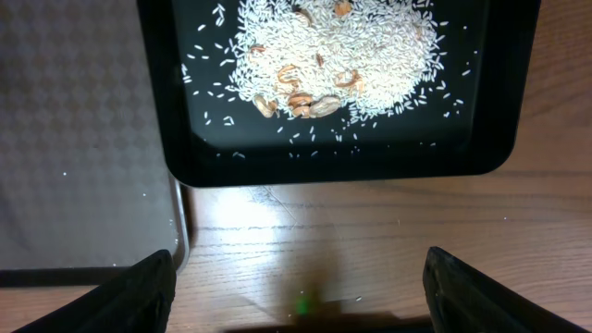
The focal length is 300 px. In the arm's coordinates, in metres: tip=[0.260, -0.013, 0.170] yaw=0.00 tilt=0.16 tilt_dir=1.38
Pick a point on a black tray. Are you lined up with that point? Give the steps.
Black tray: pixel (422, 144)
Where the gripper would land: (288, 149)
Error right in the picture ≈ 0.121 m
Error up in the picture ≈ 0.005 m
Picture right, in the arm's axes = (cos(yaw), sin(yaw)) = (cos(0.00), sin(0.00)) = (1.000, 0.000)
Picture up, in the arm's axes = (-sin(yaw), cos(yaw)) = (0.000, 1.000)
Move = error right × picture right + error up × picture up = 0.121 × (1.000, 0.000) + 0.005 × (0.000, 1.000) = (0.121, 0.005) m
New position = tip + move = (0.260, -0.013) + (0.121, 0.005) = (0.381, -0.008) m
Length of the move = √(0.121² + 0.005²) = 0.121 m
Lined up (within 0.02 m)? 0.121 ≥ 0.02, so no
